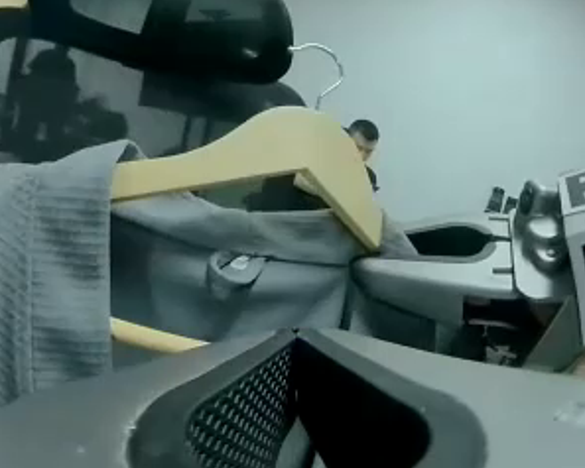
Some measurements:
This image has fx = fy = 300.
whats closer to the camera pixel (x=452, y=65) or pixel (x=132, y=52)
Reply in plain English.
The nearer one is pixel (x=132, y=52).
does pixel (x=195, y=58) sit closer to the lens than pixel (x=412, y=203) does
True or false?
true
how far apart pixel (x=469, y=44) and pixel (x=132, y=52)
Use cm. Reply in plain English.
186.1 cm or so.
